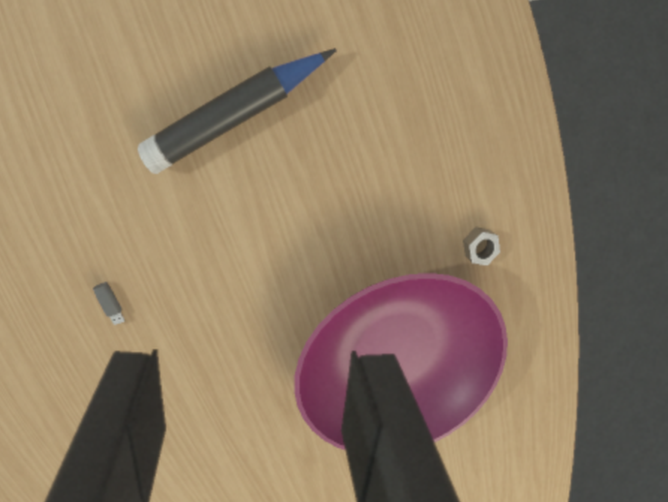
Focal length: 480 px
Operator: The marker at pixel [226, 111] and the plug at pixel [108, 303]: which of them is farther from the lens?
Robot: plug
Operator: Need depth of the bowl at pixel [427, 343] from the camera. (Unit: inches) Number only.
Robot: 11.9
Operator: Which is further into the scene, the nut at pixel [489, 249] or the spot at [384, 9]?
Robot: nut at pixel [489, 249]
